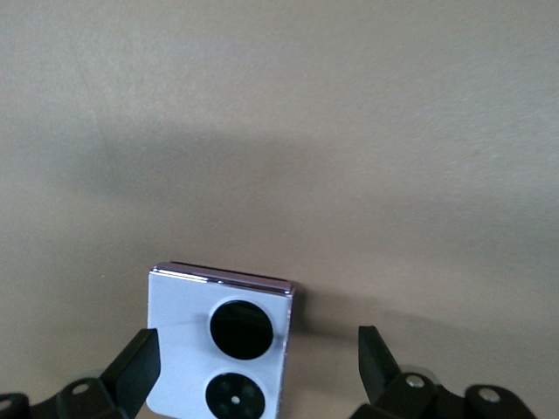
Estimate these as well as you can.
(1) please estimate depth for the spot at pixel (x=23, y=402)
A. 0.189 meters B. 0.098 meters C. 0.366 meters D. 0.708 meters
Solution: B.
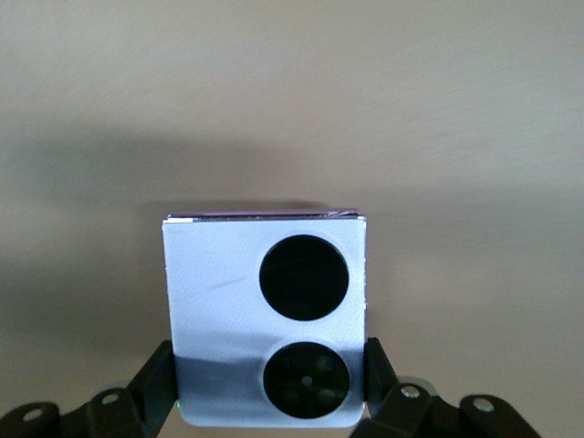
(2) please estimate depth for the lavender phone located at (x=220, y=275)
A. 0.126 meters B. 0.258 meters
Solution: A.
